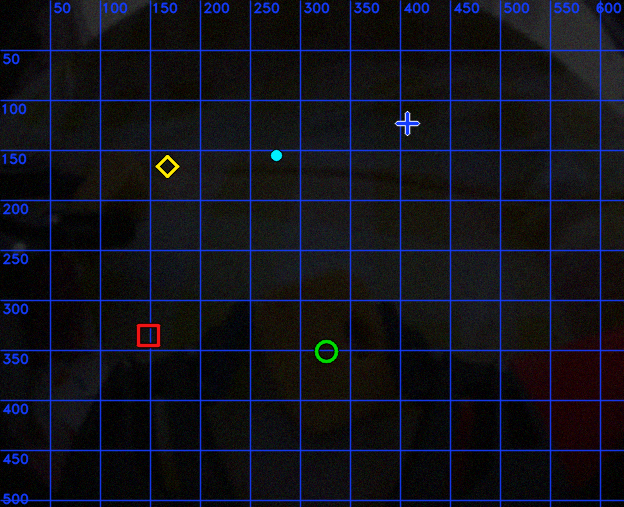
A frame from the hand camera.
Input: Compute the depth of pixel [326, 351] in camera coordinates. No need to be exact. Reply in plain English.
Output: I'd estimate 4 in.
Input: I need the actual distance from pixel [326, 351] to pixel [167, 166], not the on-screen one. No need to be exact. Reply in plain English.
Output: Close to 8 in.
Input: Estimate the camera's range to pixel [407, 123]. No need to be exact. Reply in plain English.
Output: It's roughly 7 in from the lens.
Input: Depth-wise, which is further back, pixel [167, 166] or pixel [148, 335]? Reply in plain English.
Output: The more distant is pixel [167, 166].
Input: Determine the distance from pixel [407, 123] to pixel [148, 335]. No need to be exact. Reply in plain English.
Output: Close to 10 in.
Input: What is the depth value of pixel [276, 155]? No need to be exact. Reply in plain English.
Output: Estimated at 7 in.
